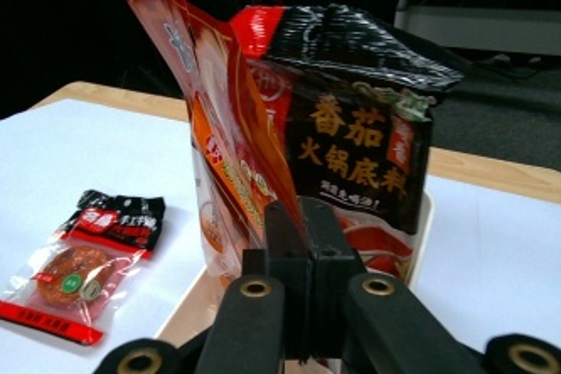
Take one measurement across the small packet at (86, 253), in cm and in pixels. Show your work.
Actual size ≈ 15.2 cm
Endpoints: (42, 330), (120, 196)
Size in the image = sqrt((120 - 42)^2 + (330 - 196)^2) = 155 px
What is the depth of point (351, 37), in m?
0.169
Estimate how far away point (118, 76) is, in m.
1.556
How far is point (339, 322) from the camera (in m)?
0.079
